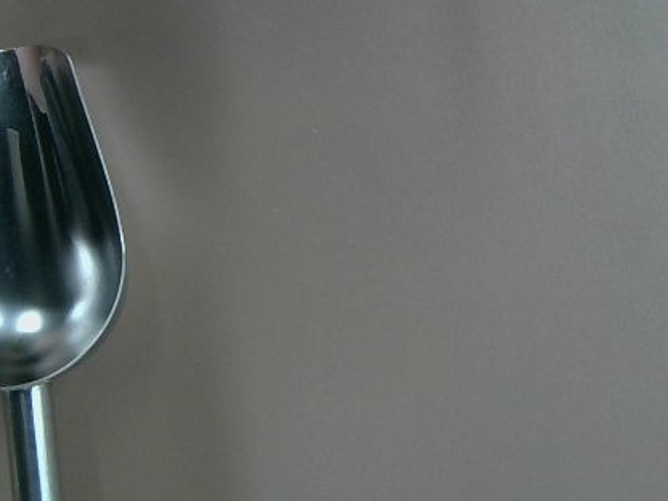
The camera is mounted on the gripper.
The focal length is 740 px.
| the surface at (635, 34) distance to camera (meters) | 0.333 |
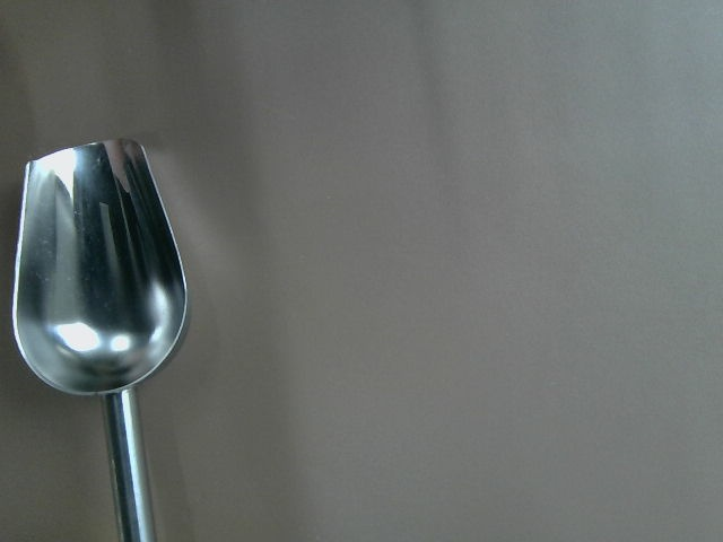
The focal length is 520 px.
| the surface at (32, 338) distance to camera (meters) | 0.288 |
